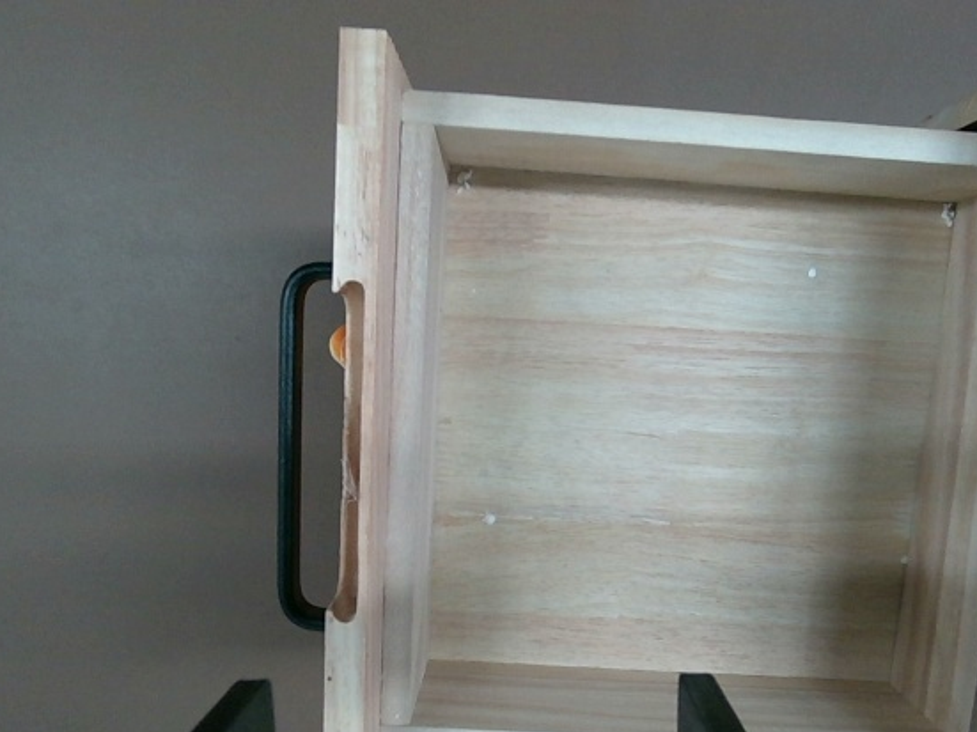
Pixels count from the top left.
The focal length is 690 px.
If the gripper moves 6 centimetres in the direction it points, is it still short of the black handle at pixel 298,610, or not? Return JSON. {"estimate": true}
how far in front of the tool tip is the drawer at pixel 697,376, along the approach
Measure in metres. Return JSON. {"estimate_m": 0.207}
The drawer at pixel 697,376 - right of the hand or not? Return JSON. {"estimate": true}
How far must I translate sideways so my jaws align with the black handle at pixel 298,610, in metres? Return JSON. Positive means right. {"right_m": -0.091}
